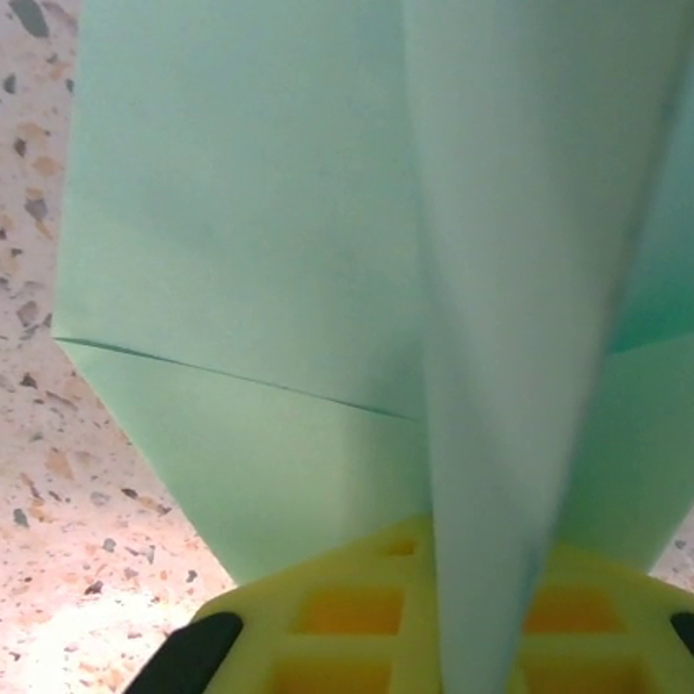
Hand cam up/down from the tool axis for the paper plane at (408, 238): Up.
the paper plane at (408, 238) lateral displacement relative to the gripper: 0.6 cm to the left.
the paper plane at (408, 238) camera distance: 7.7 cm.
